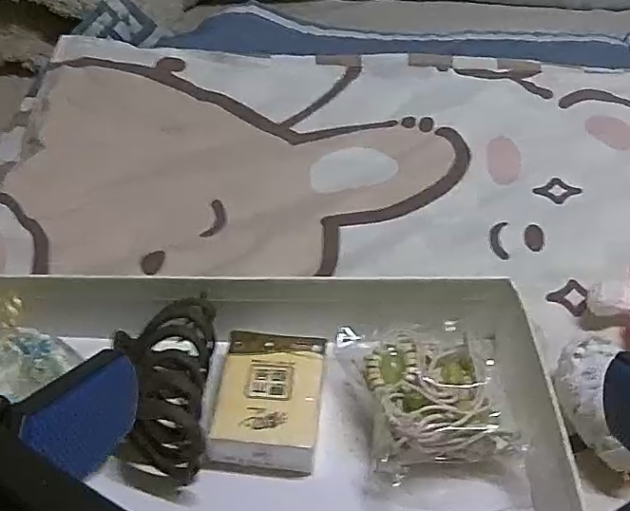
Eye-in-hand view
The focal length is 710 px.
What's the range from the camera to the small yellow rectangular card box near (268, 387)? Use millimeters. That's 360 millimeters.
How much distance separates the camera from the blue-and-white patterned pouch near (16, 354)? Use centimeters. The blue-and-white patterned pouch near (16, 354) sits about 36.3 centimeters away.
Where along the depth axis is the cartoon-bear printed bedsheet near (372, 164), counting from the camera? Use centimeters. About 52.7 centimeters.
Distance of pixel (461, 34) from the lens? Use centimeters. I'd estimate 66.6 centimeters.
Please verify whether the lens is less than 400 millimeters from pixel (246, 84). Nope
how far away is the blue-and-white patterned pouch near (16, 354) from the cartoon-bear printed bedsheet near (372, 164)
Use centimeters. Around 29.1 centimeters, point to point.
